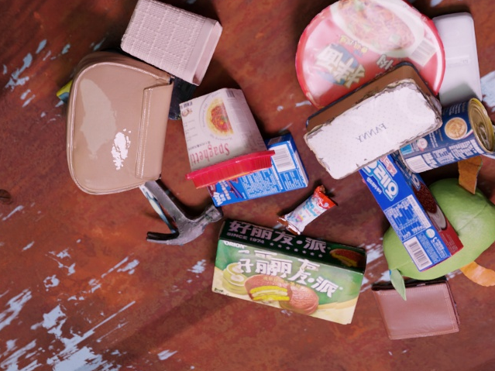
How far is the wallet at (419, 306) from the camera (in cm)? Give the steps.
Endpoints: (379, 308), (456, 308)
True span ~ 12.7 cm
Apparent span = 456 - 379 = 77 px
Focal length ~ 710 px
Distance from the camera = focal length * true span / apparent span = 710 * 12.7 / 77 = 117.1 cm
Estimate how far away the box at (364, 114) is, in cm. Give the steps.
Endpoints: (314, 155), (430, 89)
True span ~ 17.4 cm
Apparent span = sqrt((430 - 314)**2 + (155 - 89)**2) = 133 px
Distance from the camera = focal length * true span / apparent span = 710 * 17.4 / 133 = 92.9 cm
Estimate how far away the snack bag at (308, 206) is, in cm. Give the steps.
Endpoints: (274, 227), (324, 187)
True span ~ 10.1 cm
Apparent span = sqrt((324 - 274)**2 + (227 - 187)**2) = 64 px
Distance from the camera = focal length * true span / apparent span = 710 * 10.1 / 64 = 112.0 cm
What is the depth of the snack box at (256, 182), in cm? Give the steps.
Endpoints: (208, 189), (301, 159)
True span ~ 15.1 cm
Apparent span = sqrt((301 - 208)**2 + (189 - 159)**2) = 98 px
Distance from the camera = focal length * true span / apparent span = 710 * 15.1 / 98 = 109.4 cm
